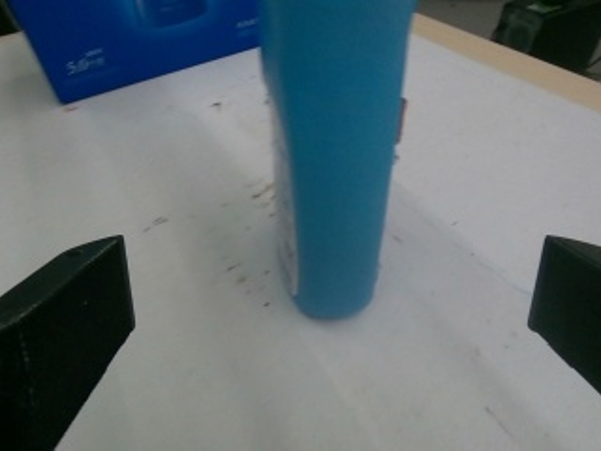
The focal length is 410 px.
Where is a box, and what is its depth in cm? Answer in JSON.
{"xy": [106, 42], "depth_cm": 35.9}
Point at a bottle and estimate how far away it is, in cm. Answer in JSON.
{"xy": [333, 42], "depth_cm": 11.2}
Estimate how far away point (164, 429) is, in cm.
17.2
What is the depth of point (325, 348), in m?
0.195
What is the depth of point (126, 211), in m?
0.269
